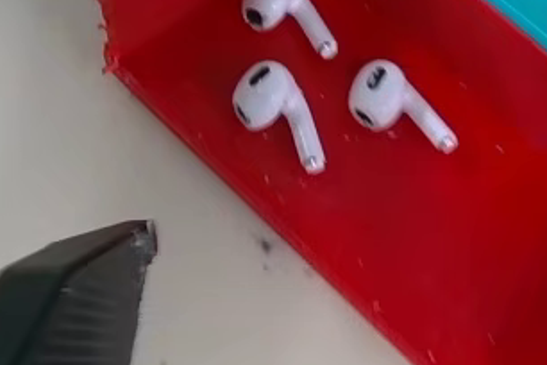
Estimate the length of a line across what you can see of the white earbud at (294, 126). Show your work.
Physical size ≈ 3.2 cm
Opposite edges: (244, 76), (324, 157)
Size in pixels = √((324 - 244)² + (157 - 76)²) = 114 px
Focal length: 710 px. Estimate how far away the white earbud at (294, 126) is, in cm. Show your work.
Depth = focal length · physical size / size in pixels = 710 · 3.2 / 114 = 19.9 cm
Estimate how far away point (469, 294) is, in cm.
20.3
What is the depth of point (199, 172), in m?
0.21
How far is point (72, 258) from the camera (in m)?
0.08
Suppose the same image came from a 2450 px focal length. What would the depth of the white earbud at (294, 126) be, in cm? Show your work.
Depth = focal length · physical size / size in pixels = 2450 · 3.2 / 114 = 68.8 cm
